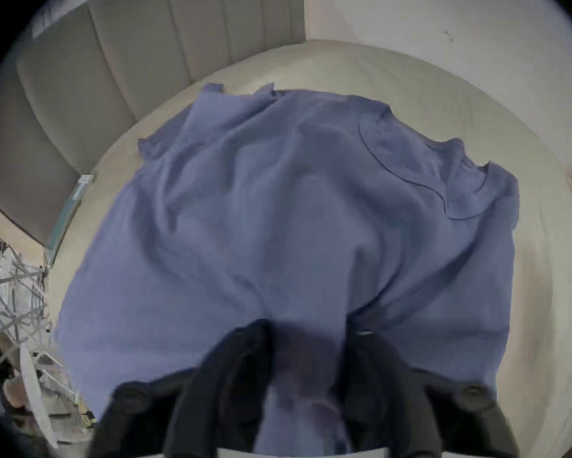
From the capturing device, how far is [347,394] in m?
0.087

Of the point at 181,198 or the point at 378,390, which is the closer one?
the point at 378,390

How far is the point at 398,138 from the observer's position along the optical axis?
20.2 centimetres

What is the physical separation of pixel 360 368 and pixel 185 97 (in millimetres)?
474

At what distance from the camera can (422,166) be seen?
0.179 meters

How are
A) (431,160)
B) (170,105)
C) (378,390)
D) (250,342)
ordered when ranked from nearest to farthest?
(378,390)
(250,342)
(431,160)
(170,105)

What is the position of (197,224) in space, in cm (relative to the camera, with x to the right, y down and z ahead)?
(-8.2, -0.5, 17.2)

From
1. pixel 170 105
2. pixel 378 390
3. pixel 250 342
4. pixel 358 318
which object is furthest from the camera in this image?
pixel 170 105

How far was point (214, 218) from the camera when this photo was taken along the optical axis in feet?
0.566

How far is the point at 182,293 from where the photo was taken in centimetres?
14.9

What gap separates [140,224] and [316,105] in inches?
10.28

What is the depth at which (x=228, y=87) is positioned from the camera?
287mm

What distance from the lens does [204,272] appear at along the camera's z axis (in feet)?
0.510

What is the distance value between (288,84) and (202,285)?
306 millimetres

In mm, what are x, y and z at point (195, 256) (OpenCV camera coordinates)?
(-81, 23, 162)

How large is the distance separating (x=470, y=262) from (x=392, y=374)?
0.475 feet

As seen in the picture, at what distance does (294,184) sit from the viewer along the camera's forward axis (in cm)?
17.0

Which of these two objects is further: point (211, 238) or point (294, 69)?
point (294, 69)

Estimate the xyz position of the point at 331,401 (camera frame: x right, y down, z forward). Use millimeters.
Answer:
(28, 116, 95)

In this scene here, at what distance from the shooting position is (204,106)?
0.197m

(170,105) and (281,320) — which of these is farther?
(170,105)

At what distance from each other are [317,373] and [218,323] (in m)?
0.082

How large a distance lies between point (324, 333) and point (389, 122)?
0.901ft
